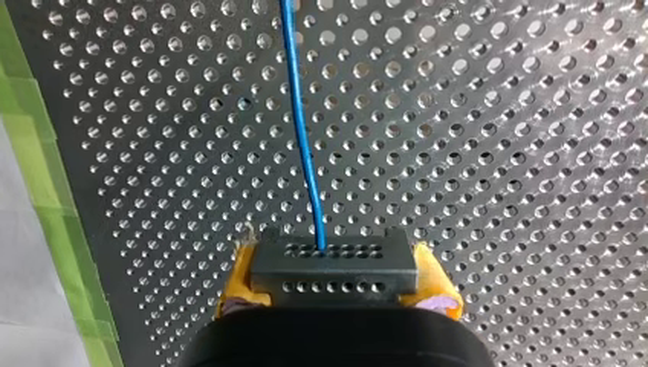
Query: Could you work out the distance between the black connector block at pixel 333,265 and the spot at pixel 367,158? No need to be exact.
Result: 22 centimeters
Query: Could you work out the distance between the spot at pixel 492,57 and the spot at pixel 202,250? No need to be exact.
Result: 26 centimeters
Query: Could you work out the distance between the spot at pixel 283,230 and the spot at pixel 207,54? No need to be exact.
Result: 14 centimeters
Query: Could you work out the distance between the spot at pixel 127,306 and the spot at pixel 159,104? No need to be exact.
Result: 21 centimeters
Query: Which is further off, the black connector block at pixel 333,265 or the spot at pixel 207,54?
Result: the spot at pixel 207,54
